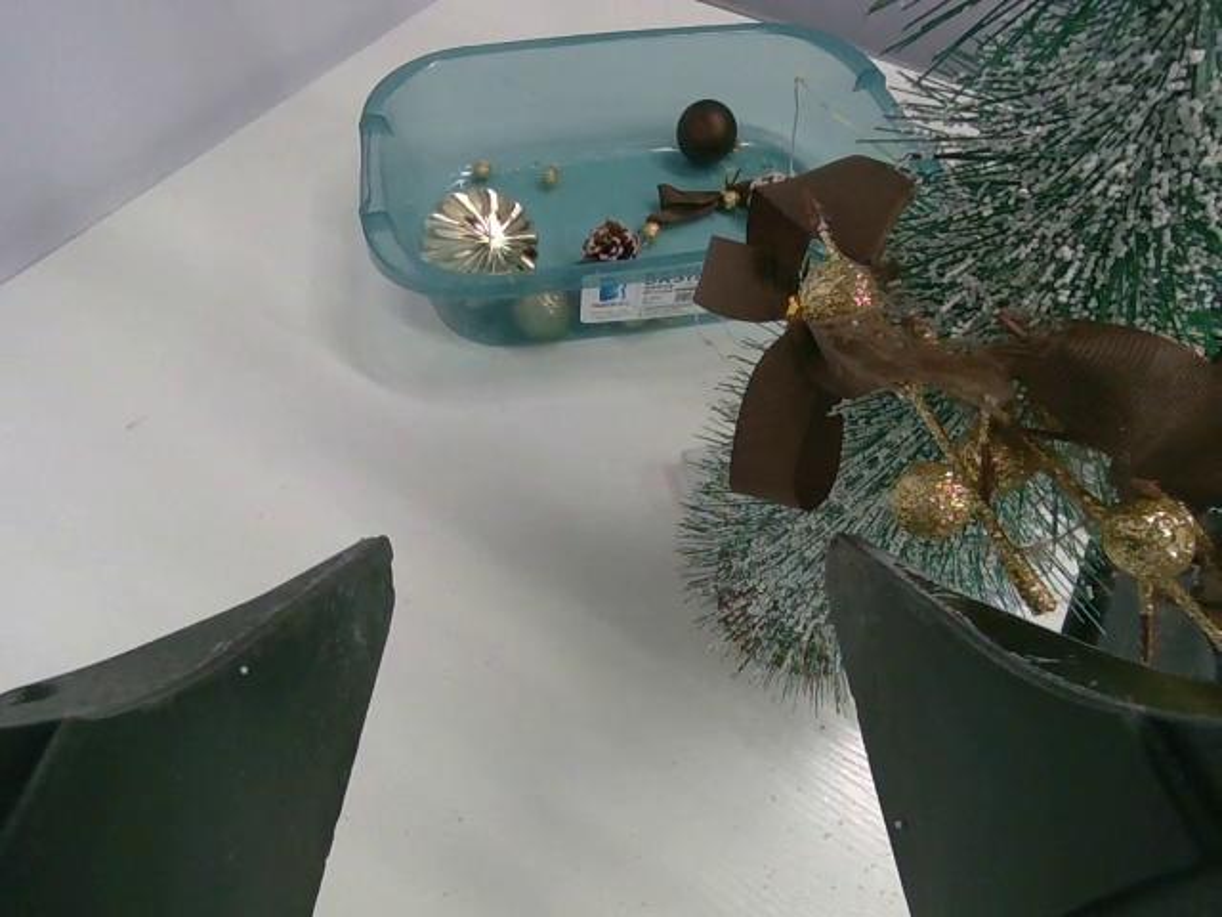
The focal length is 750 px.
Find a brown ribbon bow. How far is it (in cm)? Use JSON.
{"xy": [812, 325], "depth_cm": 14.2}
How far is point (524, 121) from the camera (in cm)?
57.8
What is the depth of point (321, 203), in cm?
57.6
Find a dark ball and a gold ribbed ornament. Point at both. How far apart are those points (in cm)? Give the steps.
Dark ball: pixel (707, 128), depth ≈ 57.2 cm
Gold ribbed ornament: pixel (480, 230), depth ≈ 46.8 cm
Gap in the image plane ≈ 19.1 cm
Depth gap = 57.2 − 46.8 = 10.4 cm
Distance = √(gap in the image plane² + depth gap²) = √(19.1² + 10.4²) = 21.7 cm
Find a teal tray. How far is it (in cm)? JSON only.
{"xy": [392, 213], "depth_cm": 46.7}
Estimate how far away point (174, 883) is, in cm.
7.7
